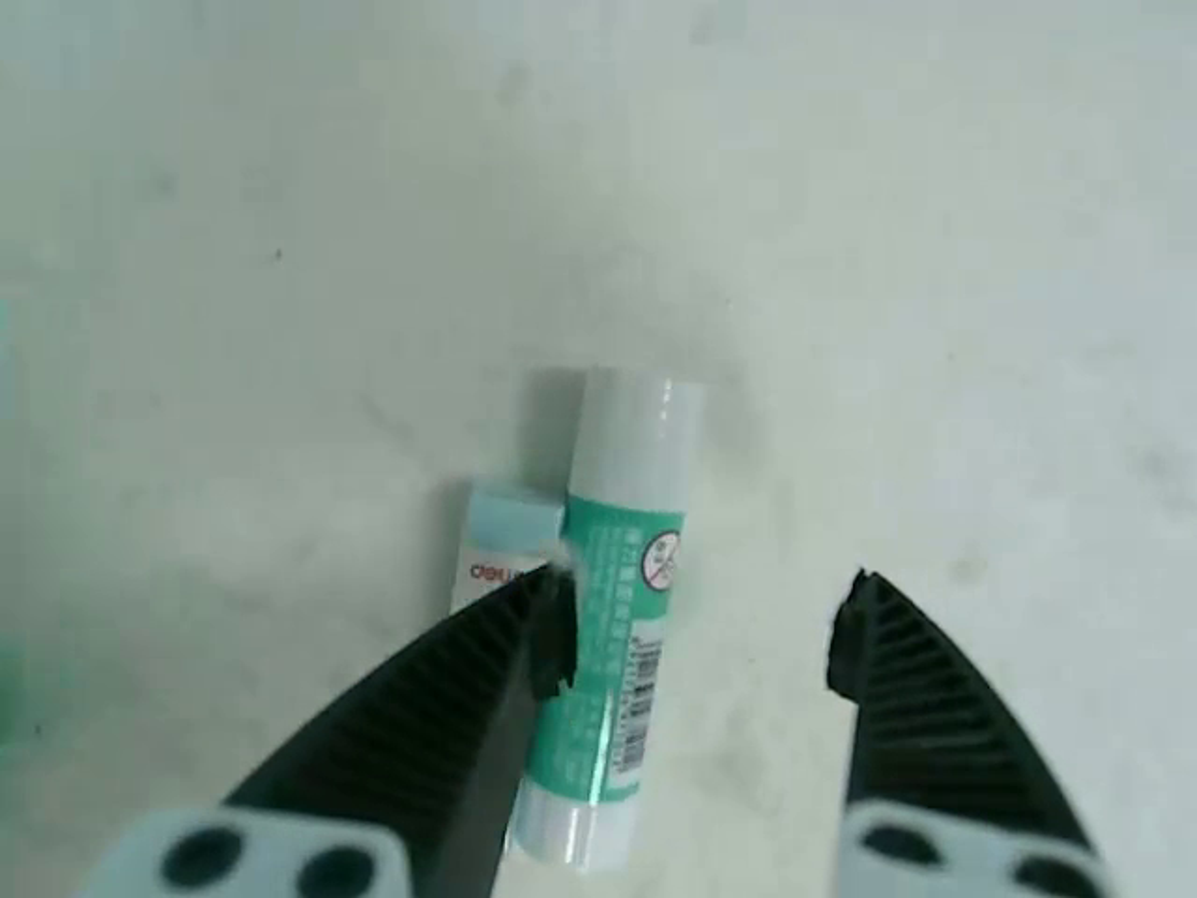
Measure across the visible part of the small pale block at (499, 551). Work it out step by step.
Physical size ≈ 1.5 cm
Edges: (459, 545), (550, 559)
Size in the image = √((550 - 459)² + (559 - 545)²) = 92 px
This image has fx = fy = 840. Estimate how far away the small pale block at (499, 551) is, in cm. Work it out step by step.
Depth = focal length · physical size / size in the image = 840 · 1.5 / 92 = 13.7 cm
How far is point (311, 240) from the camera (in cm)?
14.9
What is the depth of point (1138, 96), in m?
0.15
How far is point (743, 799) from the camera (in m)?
0.16
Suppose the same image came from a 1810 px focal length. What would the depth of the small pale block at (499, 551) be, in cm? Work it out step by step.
Depth = focal length · physical size / size in the image = 1810 · 1.5 / 92 = 29.5 cm
